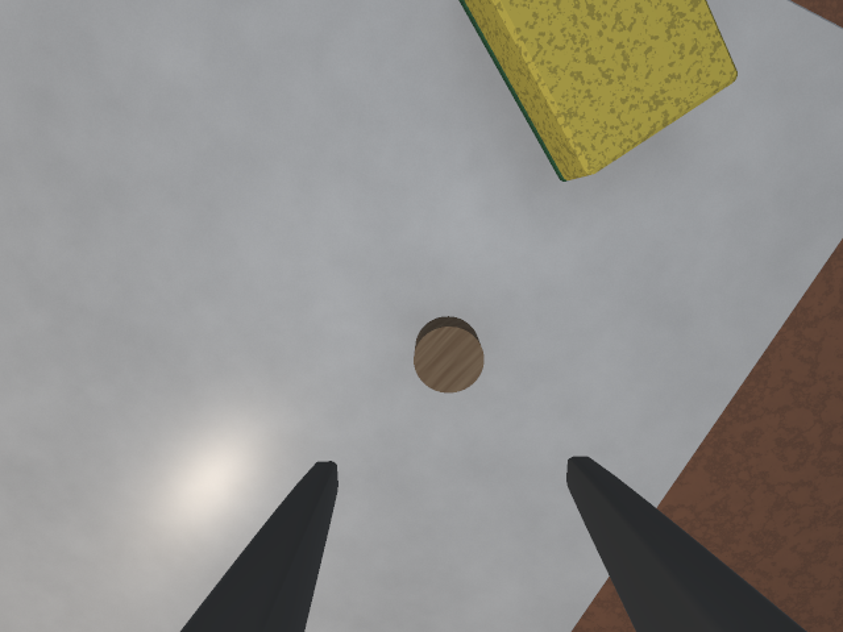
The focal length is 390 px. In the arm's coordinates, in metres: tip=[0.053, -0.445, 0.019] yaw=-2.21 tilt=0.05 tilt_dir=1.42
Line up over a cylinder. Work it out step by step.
Cylinder: at (448, 354)
Spot straight below the gripper: (444, 365)
Gap right in the picture ≈ 0.002 m
Gap up in the picture ≈ 0.007 m
Picture right, in the arm's axes = (cos(yaw), sin(yaw)) = (cos(-2.21), sin(-2.21)) = (-0.597, -0.803)
Picture up, in the arm's axes = (-sin(yaw), cos(yaw)) = (0.803, -0.597)
Move = gap right · picture right + gap up · picture up = 0.002 · (-0.597, -0.803) + 0.007 · (0.803, -0.597) = (0.004, -0.006) m
New position = tip + move = (0.053, -0.445) + (0.004, -0.006) = (0.057, -0.451) m
Length of the move = √(0.004² + (-0.006)²) = 0.007 m
Already lined up (within 0.02 m)? 0.007 < 0.02, so yes
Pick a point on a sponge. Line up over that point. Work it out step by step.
Sponge: at (602, 70)
Spot straight below the gripper: (444, 365)
Gap right in the picture ≈ 0.062 m
Gap up in the picture ≈ 0.132 m
Picture right, in the arm's axes = (cos(yaw), sin(yaw)) = (cos(-2.21), sin(-2.21)) = (-0.597, -0.803)
Picture up, in the arm's axes = (-sin(yaw), cos(yaw)) = (0.803, -0.597)
Move = gap right · picture right + gap up · picture up = 0.062 · (-0.597, -0.803) + 0.132 · (0.803, -0.597) = (0.069, -0.129) m
New position = tip + move = (0.053, -0.445) + (0.069, -0.129) = (0.122, -0.574) m
Length of the move = √(0.069² + (-0.129)²) = 0.146 m
Already lined up (within 0.02 m)? 0.146 ≥ 0.02, so no
